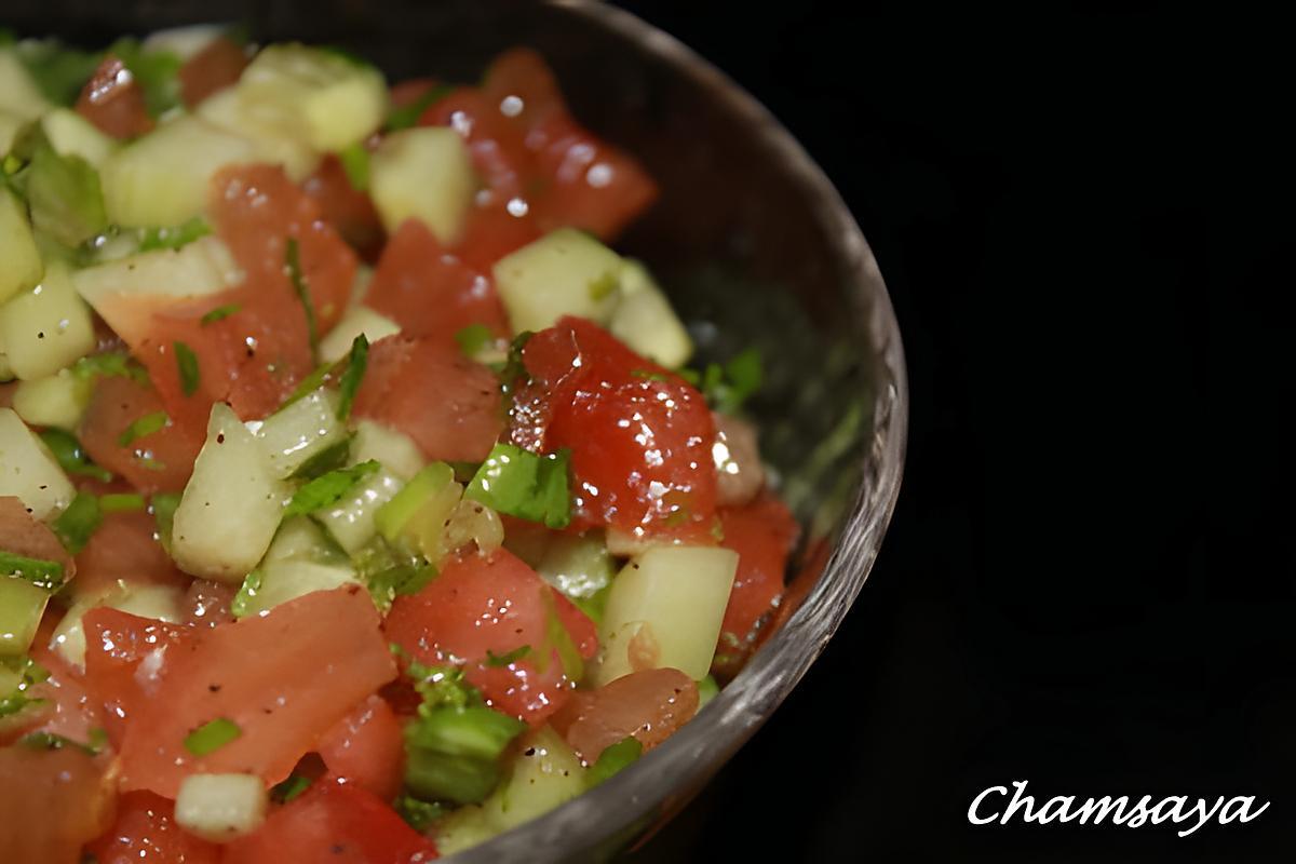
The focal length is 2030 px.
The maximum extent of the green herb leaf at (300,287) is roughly 10 mm.
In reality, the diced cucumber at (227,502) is 8 mm wide.
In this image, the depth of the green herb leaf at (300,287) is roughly 186 mm.
